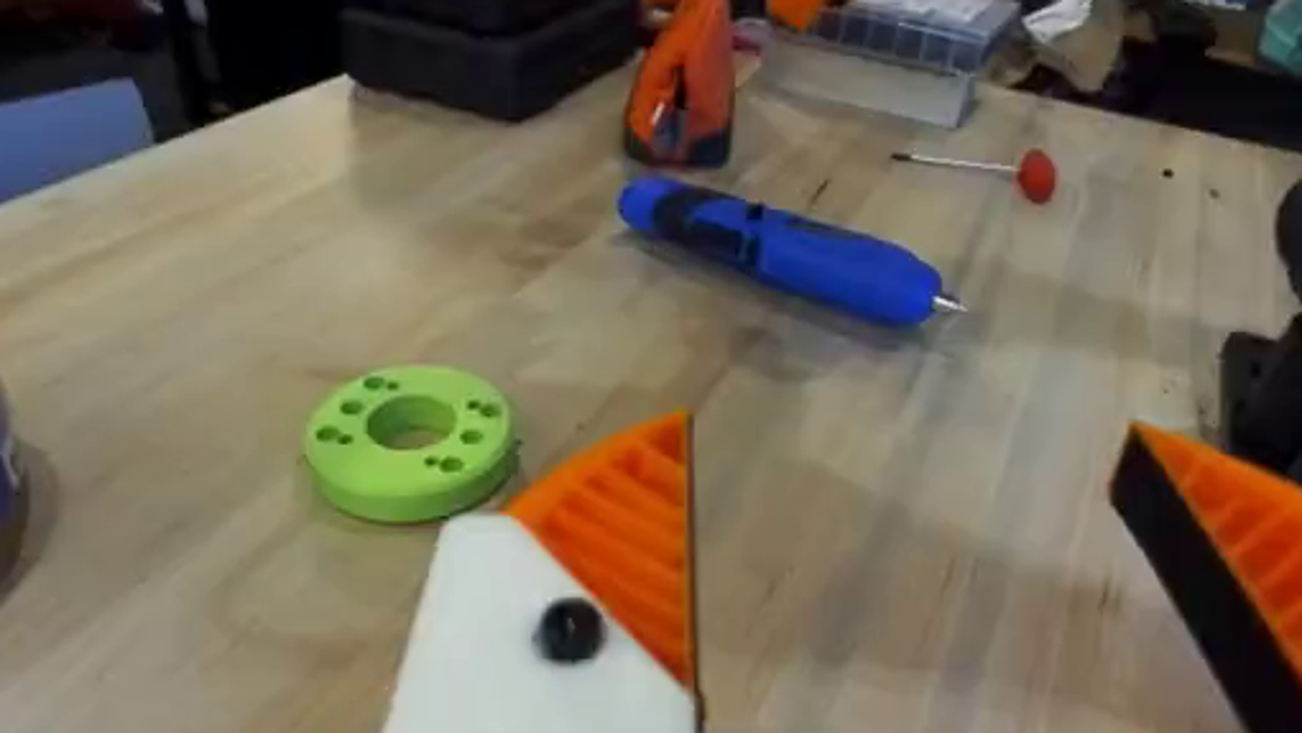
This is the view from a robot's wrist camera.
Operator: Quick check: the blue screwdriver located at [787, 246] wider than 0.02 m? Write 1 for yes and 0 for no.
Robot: 1
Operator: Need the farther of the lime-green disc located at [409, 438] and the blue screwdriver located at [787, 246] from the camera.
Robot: the blue screwdriver
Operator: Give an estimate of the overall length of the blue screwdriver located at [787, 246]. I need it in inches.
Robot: ~8.6 in
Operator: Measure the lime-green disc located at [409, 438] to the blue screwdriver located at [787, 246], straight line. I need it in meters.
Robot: ~0.239 m
